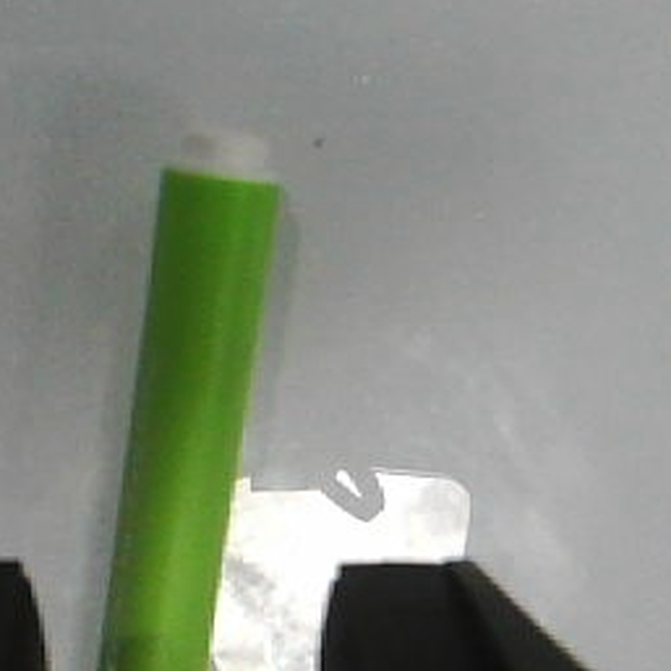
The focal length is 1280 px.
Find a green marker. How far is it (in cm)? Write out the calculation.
Location: (220, 202)
Edges: (117, 546), (220, 562)
Span in pixels = √((220 − 117)² + (562 − 546)²) = 104 px
True span ≈ 1.4 cm
Distance = focal length × true span ÷ span in pixels = 1280 × 1.4 ÷ 104 = 17.2 cm
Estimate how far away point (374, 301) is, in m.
0.180
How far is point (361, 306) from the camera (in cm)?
18.0
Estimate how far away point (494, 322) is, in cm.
18.1
